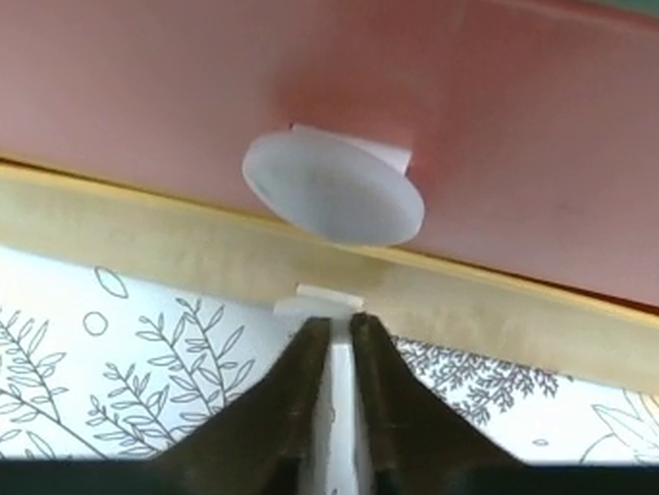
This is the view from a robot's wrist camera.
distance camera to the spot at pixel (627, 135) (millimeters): 78
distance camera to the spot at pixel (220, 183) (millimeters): 117
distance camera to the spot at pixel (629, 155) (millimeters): 81
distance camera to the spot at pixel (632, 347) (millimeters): 150
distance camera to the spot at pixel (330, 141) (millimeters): 89
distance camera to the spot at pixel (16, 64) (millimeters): 95
